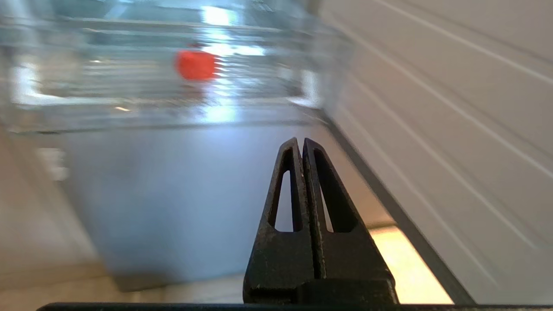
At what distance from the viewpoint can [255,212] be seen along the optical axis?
90.6 cm

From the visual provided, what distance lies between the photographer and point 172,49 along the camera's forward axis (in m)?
0.611

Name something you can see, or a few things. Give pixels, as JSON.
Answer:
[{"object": "drawer", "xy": [129, 108]}]

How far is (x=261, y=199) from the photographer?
34.24 inches

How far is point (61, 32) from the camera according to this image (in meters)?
0.567

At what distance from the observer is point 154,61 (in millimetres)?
594

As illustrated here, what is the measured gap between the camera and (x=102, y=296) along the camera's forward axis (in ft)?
3.216
